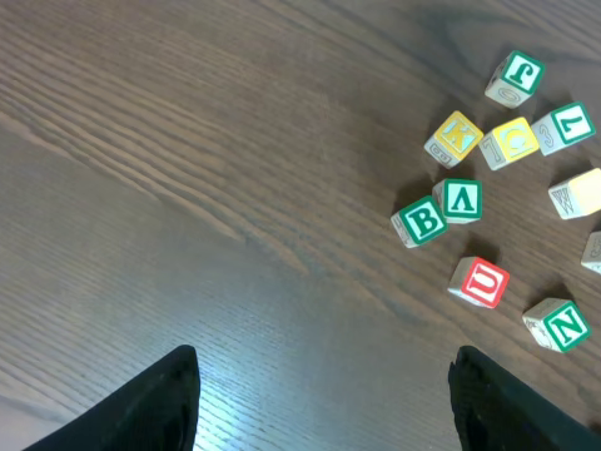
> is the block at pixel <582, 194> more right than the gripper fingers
Yes
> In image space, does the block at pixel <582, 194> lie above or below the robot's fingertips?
In the frame, the block at pixel <582, 194> is above the robot's fingertips.
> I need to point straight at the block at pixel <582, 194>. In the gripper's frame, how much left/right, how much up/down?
It's 20.6 centimetres right and 4.6 centimetres down.
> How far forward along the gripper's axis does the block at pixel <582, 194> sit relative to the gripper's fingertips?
The block at pixel <582, 194> is 22.7 centimetres ahead.
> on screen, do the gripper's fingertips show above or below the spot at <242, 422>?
The gripper's fingertips appear above the spot at <242, 422> in the frame.
